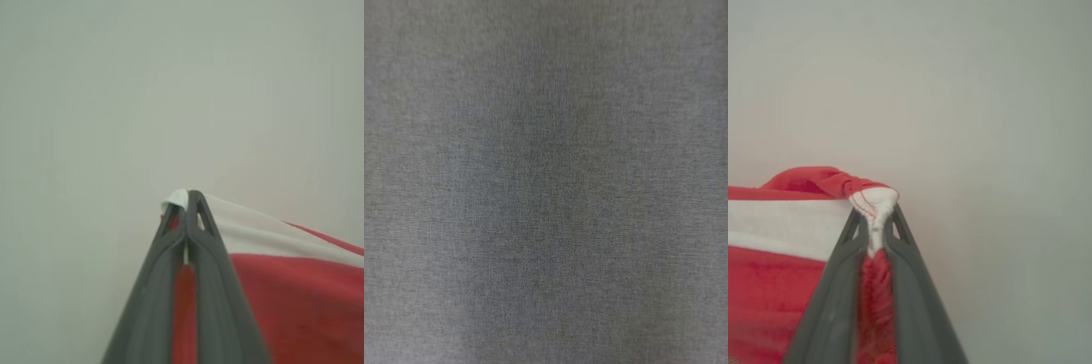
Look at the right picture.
3D distance between the surface at column 1056, row 187 and the surface at column 790, row 76 - 30.4 cm
the surface at column 790, row 76 depth - 29.3 cm
the surface at column 819, row 103 distance to camera - 28.8 cm
the surface at column 906, row 170 camera depth - 25.2 cm
depth order the surface at column 1049, row 279 vs the surface at column 1056, row 187 - farther - The surface at column 1049, row 279
